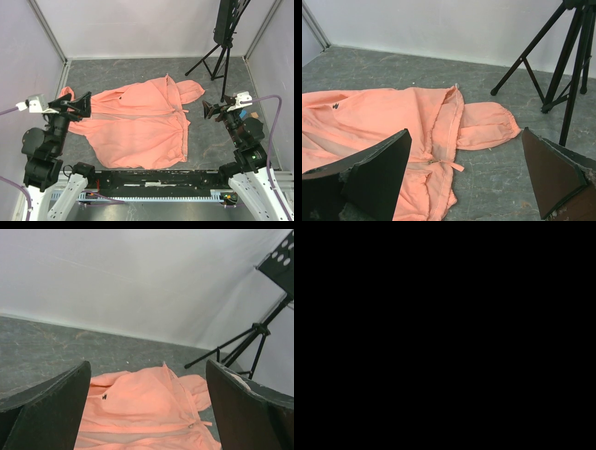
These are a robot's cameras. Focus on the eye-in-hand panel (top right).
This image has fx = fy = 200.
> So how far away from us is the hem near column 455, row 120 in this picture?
19.5 inches, roughly.
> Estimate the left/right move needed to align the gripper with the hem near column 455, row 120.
Probably 1.2 inches left.
